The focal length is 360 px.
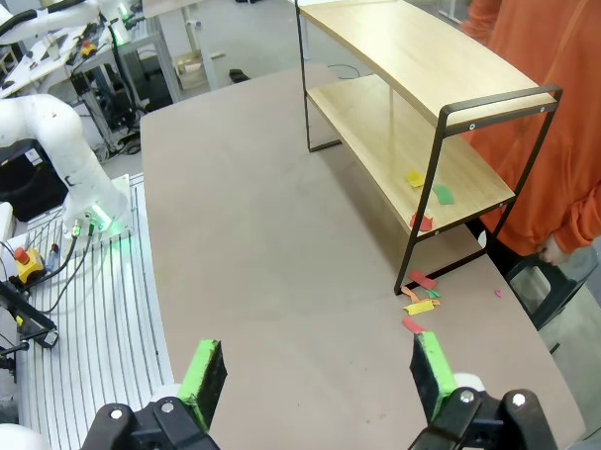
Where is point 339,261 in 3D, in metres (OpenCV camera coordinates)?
(0.069, 0.065, 0.632)

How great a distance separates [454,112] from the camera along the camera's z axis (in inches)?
12.49

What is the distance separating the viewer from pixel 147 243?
0.872m

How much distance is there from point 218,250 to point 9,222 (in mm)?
769

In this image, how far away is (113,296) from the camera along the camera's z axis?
30.81 inches

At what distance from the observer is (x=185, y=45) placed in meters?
3.133

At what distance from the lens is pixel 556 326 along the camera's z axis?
4.318ft

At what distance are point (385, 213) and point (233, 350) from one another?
1.264ft

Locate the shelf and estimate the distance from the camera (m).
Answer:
(405, 45), 0.422 m

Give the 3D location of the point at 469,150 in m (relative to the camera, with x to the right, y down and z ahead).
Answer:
(0.287, -0.127, 0.552)

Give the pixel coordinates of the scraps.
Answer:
(415, 178)

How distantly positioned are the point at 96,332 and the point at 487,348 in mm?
820

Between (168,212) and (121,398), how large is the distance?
419mm

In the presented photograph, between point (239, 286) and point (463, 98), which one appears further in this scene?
point (239, 286)

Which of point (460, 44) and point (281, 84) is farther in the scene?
point (281, 84)

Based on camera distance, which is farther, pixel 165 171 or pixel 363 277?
pixel 165 171

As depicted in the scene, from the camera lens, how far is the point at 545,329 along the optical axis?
131.8 cm

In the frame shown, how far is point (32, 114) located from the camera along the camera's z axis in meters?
0.584

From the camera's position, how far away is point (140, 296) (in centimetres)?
78.1
